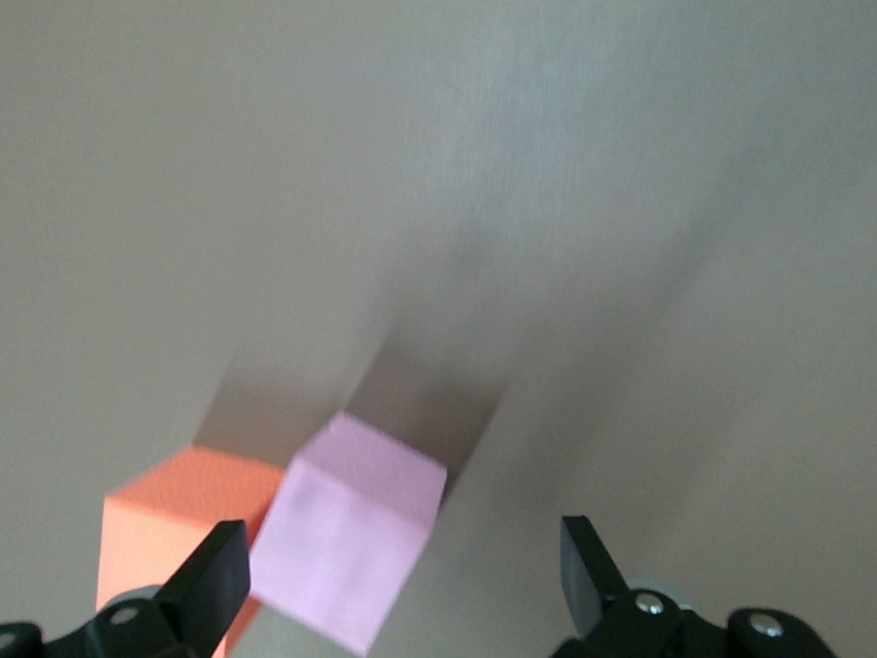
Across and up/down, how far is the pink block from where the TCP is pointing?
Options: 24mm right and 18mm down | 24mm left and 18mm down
24mm left and 18mm down
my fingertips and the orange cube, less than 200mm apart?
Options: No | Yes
Yes
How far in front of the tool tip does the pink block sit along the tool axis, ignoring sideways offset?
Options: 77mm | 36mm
36mm
